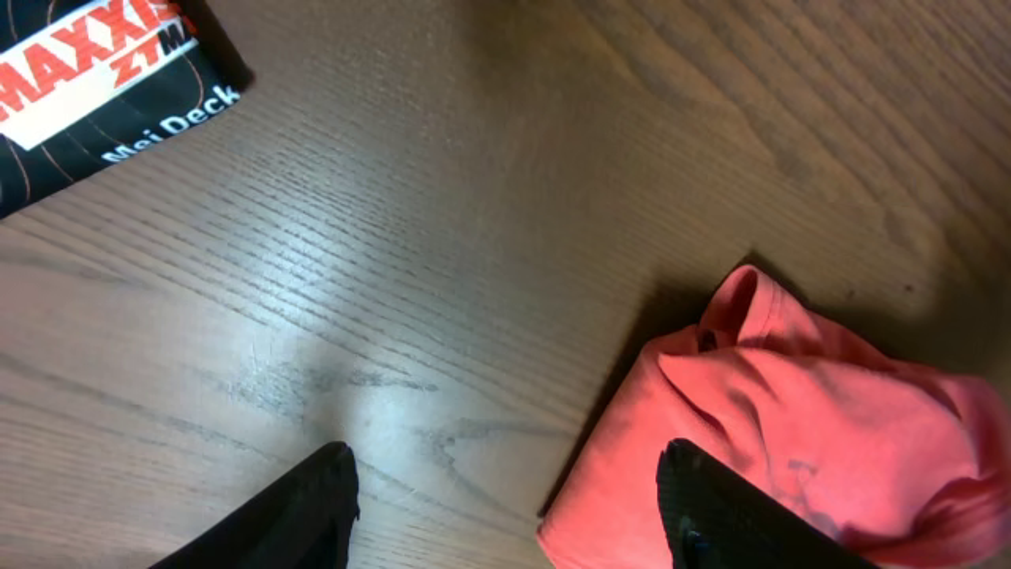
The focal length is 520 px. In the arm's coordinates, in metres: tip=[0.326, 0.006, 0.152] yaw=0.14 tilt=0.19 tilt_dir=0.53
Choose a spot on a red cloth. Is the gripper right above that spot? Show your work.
Red cloth: pixel (864, 435)
Where the gripper would land: (446, 228)
Gap right in the image ≈ 0.209 m
Gap up in the image ≈ -0.101 m
Image right, in the arm's axes = (cos(yaw), sin(yaw)) = (cos(0.14), sin(0.14)) = (0.990, 0.140)
Image up, in the arm's axes = (-sin(yaw), cos(yaw)) = (-0.140, 0.990)
Move = gap right × image right + gap up × image up = 0.209 × (0.990, 0.140) + (-0.101) × (-0.140, 0.990) = (0.221, -0.071) m
Goal = tip + move = (0.326, 0.006) + (0.221, -0.071) = (0.547, -0.065) m
Length of the move = √(0.221² + (-0.071)²) = 0.232 m
Lined up (within 0.02 m)? 0.232 ≥ 0.02, so no
